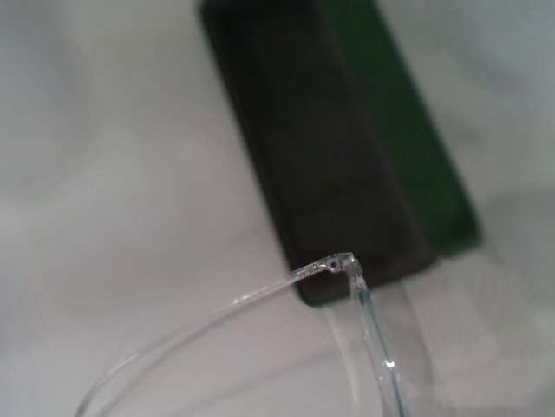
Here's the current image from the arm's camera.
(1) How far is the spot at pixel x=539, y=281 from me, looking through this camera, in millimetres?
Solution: ~246 millimetres
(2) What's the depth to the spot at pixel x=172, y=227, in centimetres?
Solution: ~26.6 centimetres
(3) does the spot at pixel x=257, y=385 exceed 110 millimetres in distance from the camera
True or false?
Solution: true
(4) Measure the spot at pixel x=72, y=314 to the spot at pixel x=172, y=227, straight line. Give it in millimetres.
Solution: ~64 millimetres
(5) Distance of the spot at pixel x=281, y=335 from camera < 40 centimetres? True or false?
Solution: true
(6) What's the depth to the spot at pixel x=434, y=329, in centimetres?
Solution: ~24.3 centimetres
